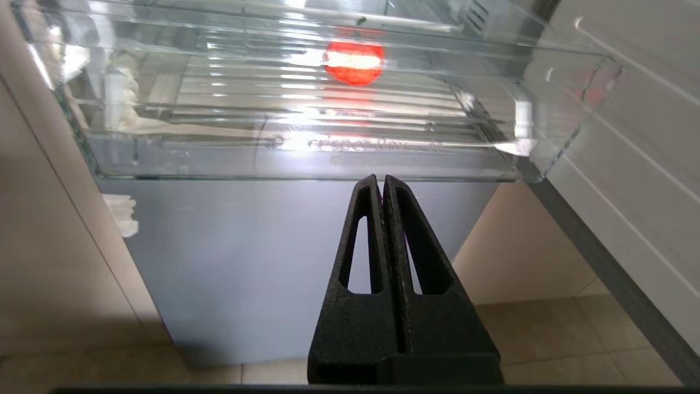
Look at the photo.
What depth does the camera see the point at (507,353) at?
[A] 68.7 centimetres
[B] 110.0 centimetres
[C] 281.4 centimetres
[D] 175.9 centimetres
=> [B] 110.0 centimetres
